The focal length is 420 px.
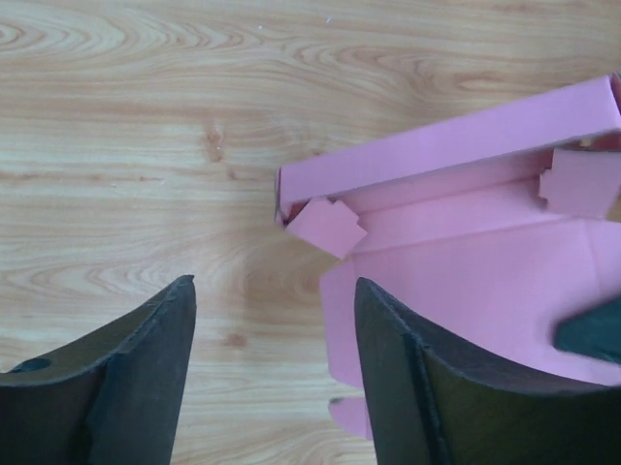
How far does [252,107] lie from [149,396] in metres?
0.315

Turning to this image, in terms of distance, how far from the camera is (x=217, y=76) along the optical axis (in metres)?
0.367

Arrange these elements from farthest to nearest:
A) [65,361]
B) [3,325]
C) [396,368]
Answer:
[3,325]
[396,368]
[65,361]

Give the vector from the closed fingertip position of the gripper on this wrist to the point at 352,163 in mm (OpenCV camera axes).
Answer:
(30, -47, 26)

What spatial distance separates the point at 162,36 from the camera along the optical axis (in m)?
0.360

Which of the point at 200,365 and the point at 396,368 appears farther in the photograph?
the point at 200,365

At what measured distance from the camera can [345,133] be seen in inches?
15.21

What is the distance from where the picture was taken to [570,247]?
0.200 metres

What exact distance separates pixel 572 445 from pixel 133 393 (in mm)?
75

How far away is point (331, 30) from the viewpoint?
0.392m

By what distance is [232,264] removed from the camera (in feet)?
1.166

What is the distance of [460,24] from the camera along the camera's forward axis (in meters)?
0.419

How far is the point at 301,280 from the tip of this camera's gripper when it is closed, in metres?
0.219

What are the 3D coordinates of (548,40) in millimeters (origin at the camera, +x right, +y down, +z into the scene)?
(238, -194, 438)

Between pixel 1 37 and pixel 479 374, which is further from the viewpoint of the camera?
pixel 1 37

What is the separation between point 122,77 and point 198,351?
24.3 cm

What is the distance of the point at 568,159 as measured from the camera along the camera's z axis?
0.156 m

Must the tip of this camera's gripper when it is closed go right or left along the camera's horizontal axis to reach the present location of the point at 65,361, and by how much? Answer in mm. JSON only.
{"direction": "left", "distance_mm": 31}

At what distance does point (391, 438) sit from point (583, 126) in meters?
0.115

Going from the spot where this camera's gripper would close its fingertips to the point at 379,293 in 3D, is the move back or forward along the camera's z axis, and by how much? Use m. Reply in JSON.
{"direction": "back", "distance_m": 0.019}

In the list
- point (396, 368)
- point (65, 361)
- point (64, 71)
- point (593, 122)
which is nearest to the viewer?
point (65, 361)

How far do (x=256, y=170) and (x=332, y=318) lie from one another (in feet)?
0.570

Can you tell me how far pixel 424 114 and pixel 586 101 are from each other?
270mm

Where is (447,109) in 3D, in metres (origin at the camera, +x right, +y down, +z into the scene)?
(0.129, -0.116, 0.409)

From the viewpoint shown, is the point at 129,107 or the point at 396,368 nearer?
the point at 396,368

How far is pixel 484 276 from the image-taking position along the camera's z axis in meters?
0.209

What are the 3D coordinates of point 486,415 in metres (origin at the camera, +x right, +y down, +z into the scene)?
(0.024, 0.025, 0.059)
